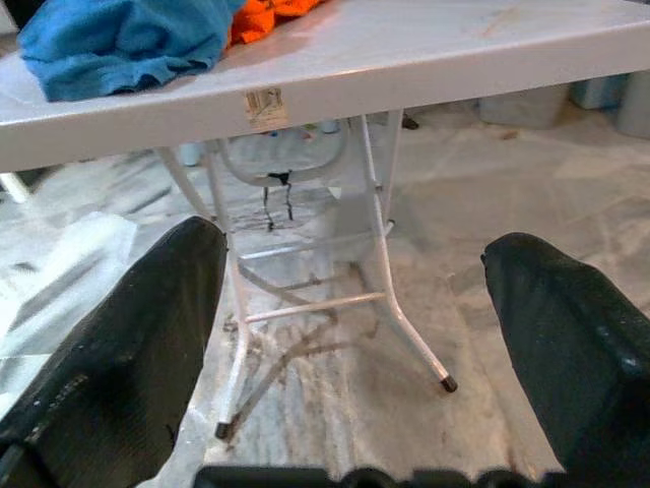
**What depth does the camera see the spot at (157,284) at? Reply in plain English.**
The spot at (157,284) is at a depth of 6.9 cm.

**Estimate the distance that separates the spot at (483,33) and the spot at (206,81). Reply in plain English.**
distance from the spot at (483,33) to the spot at (206,81) is roughly 24.9 cm

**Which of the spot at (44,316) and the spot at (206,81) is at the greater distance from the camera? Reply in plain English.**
From the camera's viewpoint, the farther of the spot at (44,316) and the spot at (206,81) is the spot at (44,316).

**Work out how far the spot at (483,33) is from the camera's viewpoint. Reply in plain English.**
In this image, the depth of the spot at (483,33) is roughly 36.8 cm.

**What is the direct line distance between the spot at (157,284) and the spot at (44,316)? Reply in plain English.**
The spot at (157,284) and the spot at (44,316) sit about 134.4 cm from each other.

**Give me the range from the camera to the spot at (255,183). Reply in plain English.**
The z-distance from the camera to the spot at (255,183) is 86.0 cm.

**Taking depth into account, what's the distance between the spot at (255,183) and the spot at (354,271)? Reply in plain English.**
The spot at (255,183) and the spot at (354,271) are 42.4 cm apart.

